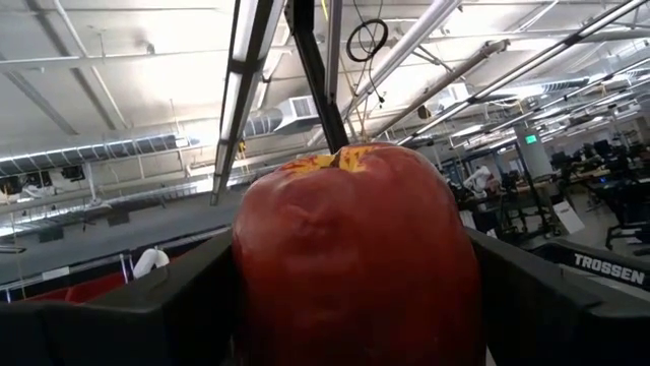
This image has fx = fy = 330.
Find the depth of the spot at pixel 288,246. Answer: The depth is 7.5 centimeters.
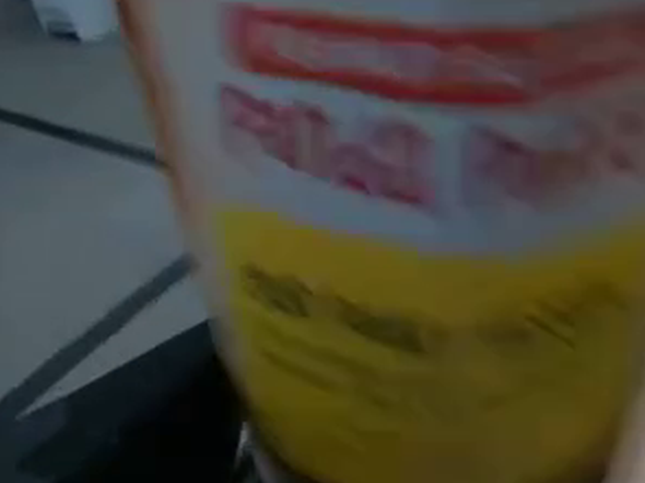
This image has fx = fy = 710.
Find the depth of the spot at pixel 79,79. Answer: The depth is 301.0 centimeters.
